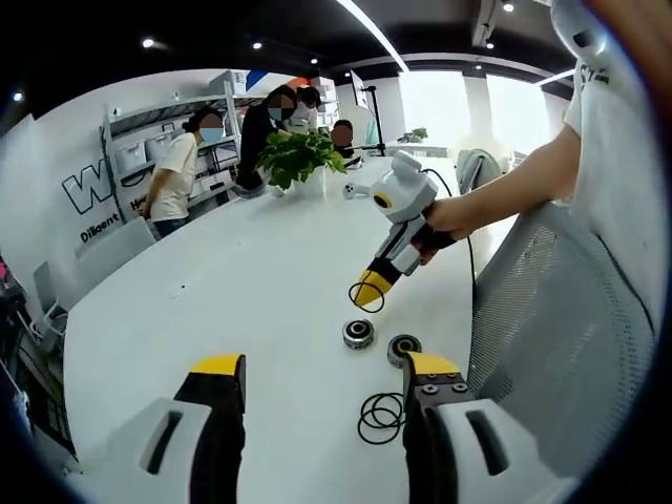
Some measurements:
From the lens, the spot at pixel 343,393 is about 21.9 centimeters away.
The z-distance from the camera to the spot at pixel 156,300 is 41.3 centimeters.
From the viewpoint of this photo, the spot at pixel 361,301 is 27.0 centimeters away.
Looking through the camera, the spot at pixel 455,400 is about 6.3 centimeters away.
From the look of it, the spot at pixel 439,108 is 385.2 centimeters from the camera.
The spot at pixel 163,316 sits 36.4 centimeters from the camera.
The z-distance from the camera to the spot at pixel 361,288 is 26.8 centimeters.
In the real scene, the spot at pixel 163,316 and the spot at pixel 361,288 are separated by 42.2 centimeters, point to point.
